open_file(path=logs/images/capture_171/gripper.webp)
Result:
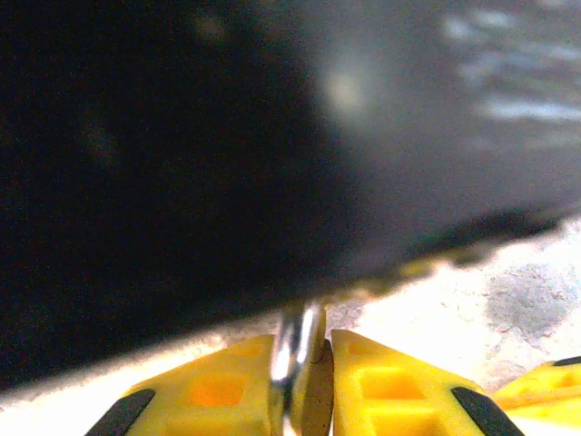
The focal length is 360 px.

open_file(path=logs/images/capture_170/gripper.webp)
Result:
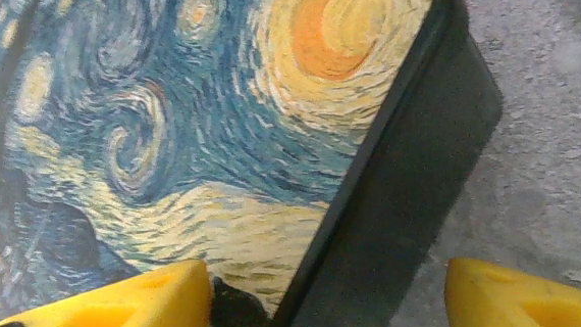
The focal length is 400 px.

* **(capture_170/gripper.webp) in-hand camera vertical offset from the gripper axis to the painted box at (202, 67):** Up: 4.0 centimetres.
